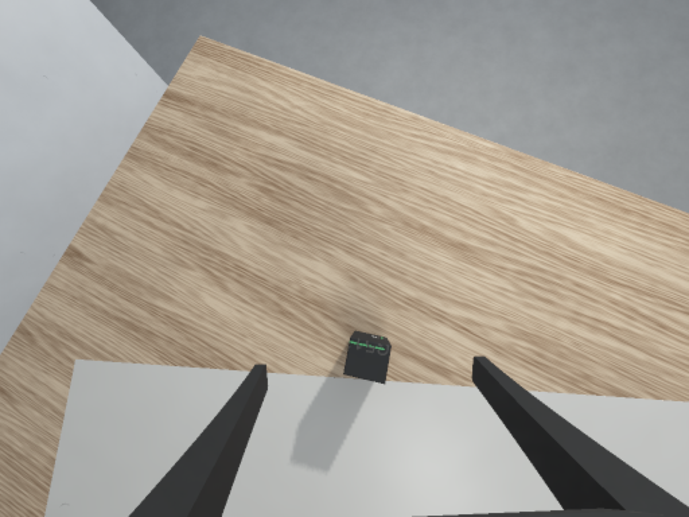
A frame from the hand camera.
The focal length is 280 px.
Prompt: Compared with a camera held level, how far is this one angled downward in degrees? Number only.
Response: 79

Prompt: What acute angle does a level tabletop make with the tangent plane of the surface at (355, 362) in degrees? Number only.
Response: 0

